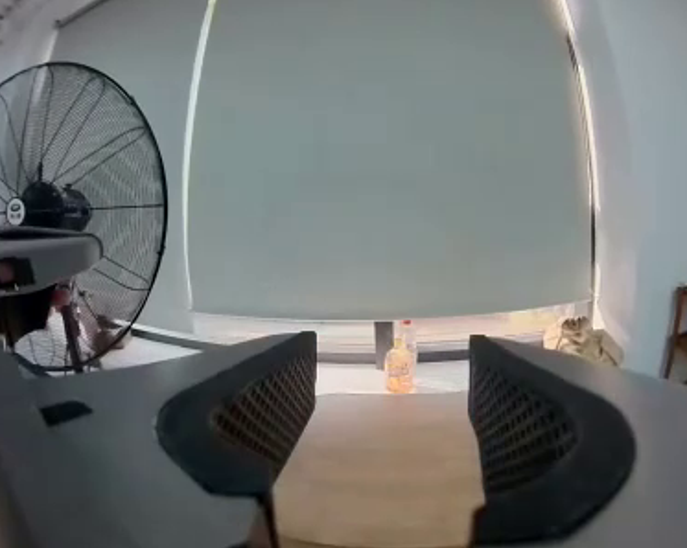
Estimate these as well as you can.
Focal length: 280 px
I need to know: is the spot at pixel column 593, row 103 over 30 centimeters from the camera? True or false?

True

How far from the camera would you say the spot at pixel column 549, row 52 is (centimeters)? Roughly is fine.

73

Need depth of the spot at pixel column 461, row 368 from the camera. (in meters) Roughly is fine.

1.08

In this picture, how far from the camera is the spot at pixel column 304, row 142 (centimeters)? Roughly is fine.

100

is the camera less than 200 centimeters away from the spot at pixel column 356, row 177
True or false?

True

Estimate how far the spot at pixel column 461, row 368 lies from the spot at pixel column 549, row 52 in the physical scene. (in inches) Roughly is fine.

57

